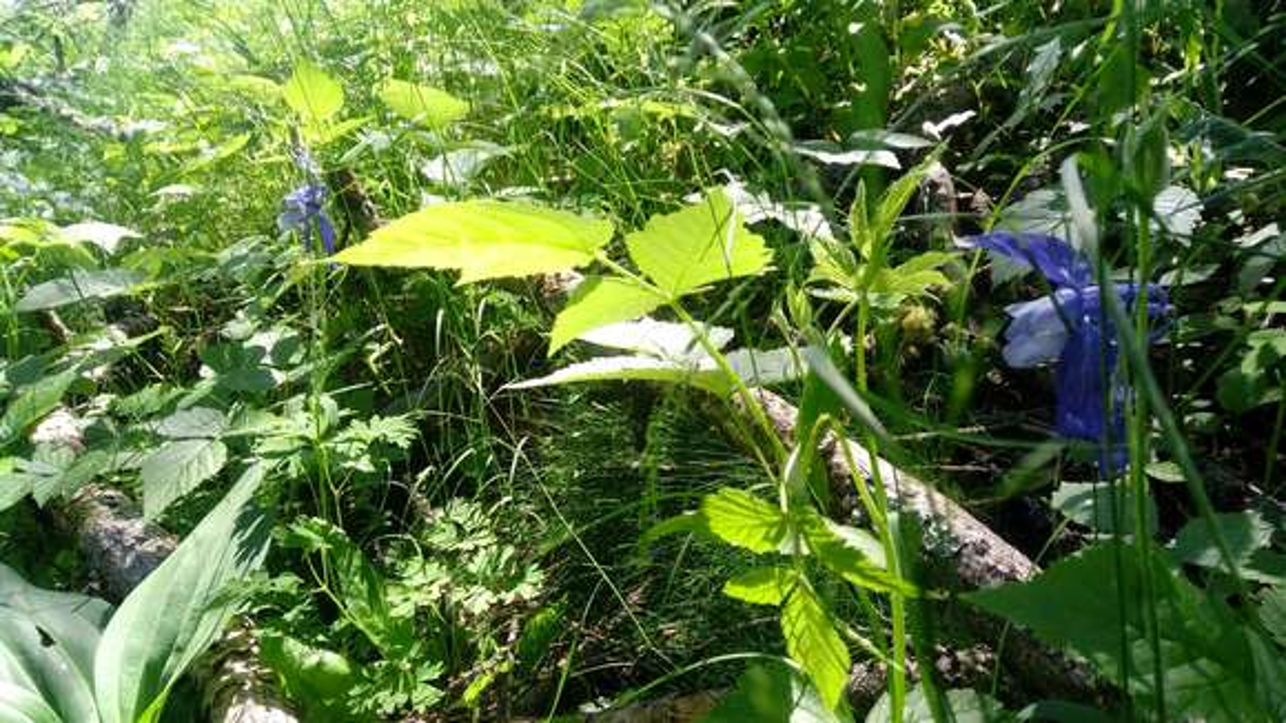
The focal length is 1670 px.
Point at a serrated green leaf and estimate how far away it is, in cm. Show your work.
Location: (484, 240)
Opposite edges: (335, 256), (610, 236)
Apparent span = √((610 − 335)² + (256 − 236)²) = 276 px
Real span ≈ 8.3 cm
Depth = focal length × real span / apparent span = 1670 × 8.3 / 276 = 50.2 cm
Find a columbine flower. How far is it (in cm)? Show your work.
Location: (1072, 338)
Opposite edges: (1029, 233), (1123, 464)
Apparent span = √((1123 − 1029)² + (464 − 233)²) = 249 px
Real span ≈ 7.7 cm
Depth = focal length × real span / apparent span = 1670 × 7.7 / 249 = 51.6 cm
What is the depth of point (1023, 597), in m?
0.490
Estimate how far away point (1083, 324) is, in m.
0.519
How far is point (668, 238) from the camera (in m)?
0.523
